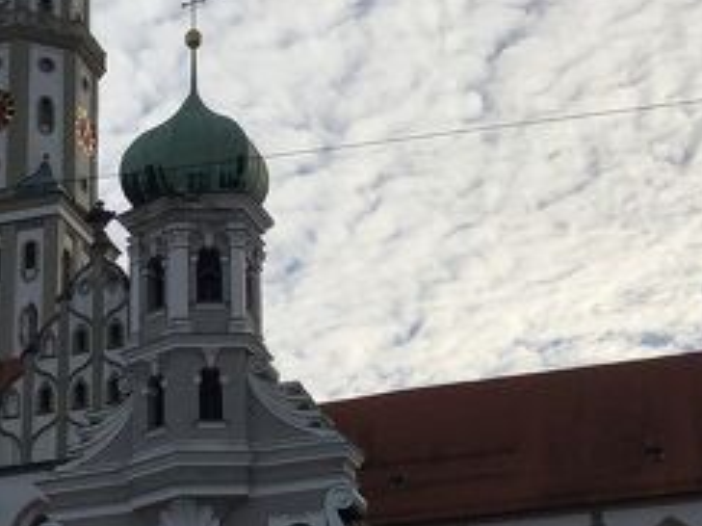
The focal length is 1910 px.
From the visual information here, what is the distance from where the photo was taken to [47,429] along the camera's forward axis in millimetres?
46751

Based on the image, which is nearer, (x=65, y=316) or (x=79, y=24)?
(x=65, y=316)

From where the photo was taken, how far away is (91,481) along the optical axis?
33817 mm

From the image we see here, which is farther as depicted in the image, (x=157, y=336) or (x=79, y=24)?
(x=79, y=24)

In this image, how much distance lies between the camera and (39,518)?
45.4 metres

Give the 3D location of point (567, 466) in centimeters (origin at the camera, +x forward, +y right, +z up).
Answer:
(4841, 541, -511)

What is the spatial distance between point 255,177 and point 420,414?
646 inches

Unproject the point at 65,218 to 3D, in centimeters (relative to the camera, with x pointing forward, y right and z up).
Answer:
(5579, -839, 132)

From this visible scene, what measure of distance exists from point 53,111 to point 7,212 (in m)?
4.55

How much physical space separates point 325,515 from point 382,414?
2036 cm

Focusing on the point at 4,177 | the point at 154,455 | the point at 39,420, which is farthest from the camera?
the point at 4,177

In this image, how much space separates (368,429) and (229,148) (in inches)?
659

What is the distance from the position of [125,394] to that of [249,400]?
2796 millimetres

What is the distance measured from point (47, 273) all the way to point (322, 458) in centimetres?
2390

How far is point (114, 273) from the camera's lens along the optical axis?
48.6m

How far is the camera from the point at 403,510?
48790 millimetres

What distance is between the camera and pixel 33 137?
5801 centimetres

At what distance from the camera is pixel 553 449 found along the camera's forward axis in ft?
161

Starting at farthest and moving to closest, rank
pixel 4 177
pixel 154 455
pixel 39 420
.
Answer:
pixel 4 177
pixel 39 420
pixel 154 455

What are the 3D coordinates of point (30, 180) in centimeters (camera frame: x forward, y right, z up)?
(5676, -958, 247)

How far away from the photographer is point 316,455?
32.7 m

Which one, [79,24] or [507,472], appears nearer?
[507,472]

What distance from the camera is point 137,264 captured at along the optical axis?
36.6 m
